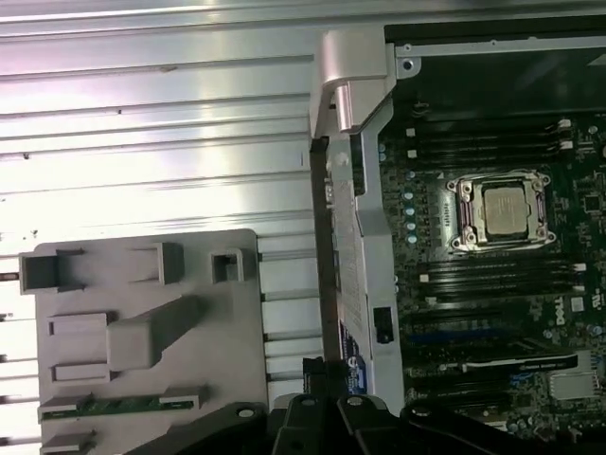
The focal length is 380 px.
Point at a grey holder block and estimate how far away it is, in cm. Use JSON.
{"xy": [143, 285], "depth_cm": 36.0}
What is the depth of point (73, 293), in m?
0.358
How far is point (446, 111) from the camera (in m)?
0.346
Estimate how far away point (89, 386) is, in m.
0.355
